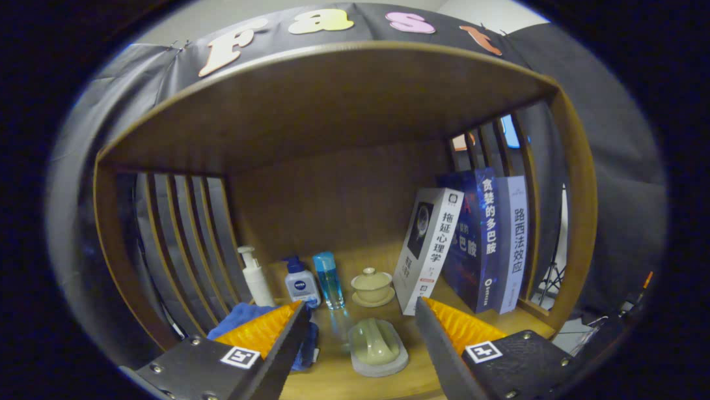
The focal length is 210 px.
[INFO] spatial distance the white-and-blue bottle near (x=301, y=283) to the white pump bottle near (x=256, y=277): 10 cm
[INFO] the white pump bottle near (x=256, y=277) depth: 37 cm
[INFO] depth to the white-and-blue bottle near (x=301, y=283): 38 cm
